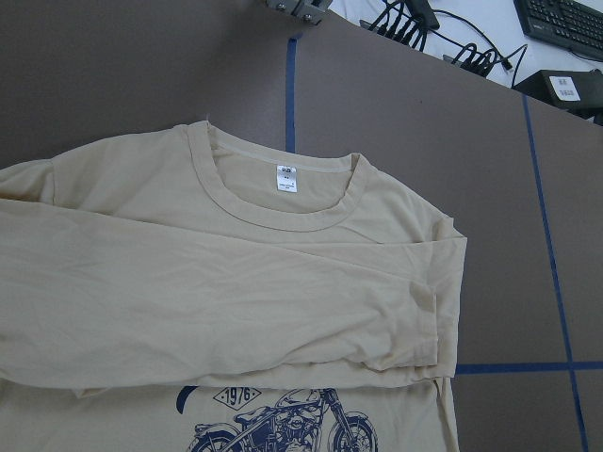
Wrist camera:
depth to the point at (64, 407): 11.4 inches
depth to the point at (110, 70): 14.6 inches
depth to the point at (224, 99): 16.4 inches
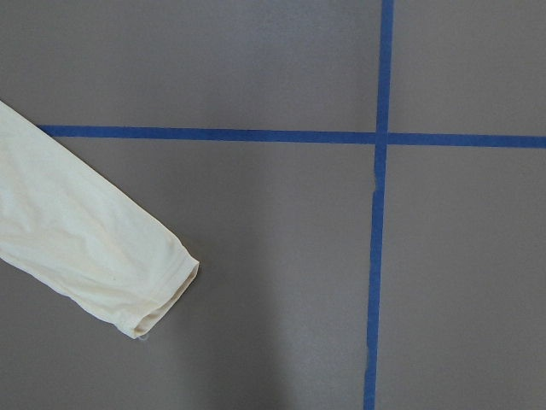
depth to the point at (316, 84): 13.3 inches
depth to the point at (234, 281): 13.9 inches
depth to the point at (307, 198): 13.6 inches
